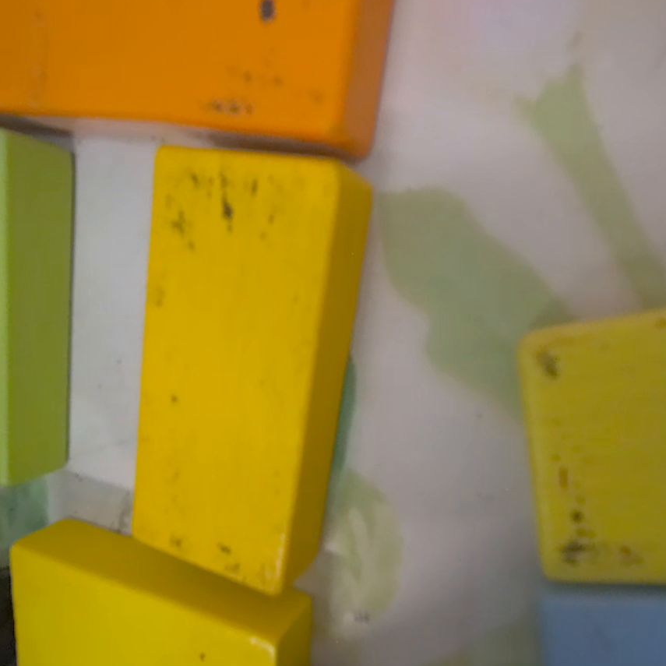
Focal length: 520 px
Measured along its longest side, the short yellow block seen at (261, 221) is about 2.3 in.
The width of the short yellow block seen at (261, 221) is 1.2 in.
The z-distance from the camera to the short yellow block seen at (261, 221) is 2.8 in.
